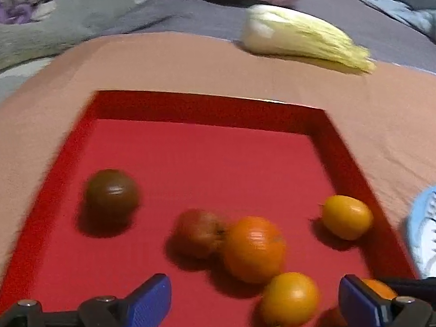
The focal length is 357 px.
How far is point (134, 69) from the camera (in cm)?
42.4
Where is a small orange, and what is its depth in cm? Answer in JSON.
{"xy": [290, 302], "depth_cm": 18.5}
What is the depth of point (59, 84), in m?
0.368
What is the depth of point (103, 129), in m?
0.320
